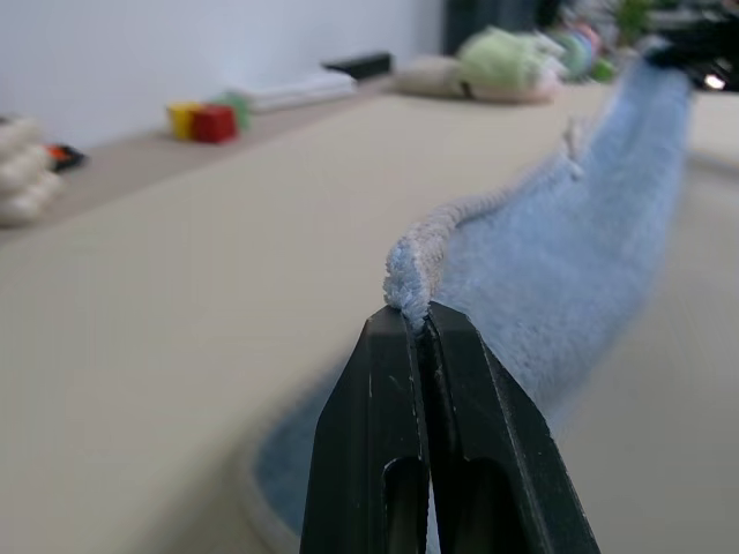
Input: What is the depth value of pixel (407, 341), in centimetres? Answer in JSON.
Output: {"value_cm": 7.6}
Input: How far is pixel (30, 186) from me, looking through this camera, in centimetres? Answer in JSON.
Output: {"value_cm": 39.3}
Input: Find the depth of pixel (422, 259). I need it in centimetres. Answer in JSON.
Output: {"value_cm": 10.0}
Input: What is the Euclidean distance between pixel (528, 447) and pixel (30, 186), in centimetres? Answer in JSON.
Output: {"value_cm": 47.0}
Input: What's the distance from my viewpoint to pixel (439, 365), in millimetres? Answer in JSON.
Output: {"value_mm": 71}
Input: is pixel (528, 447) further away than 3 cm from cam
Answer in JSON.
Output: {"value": true}
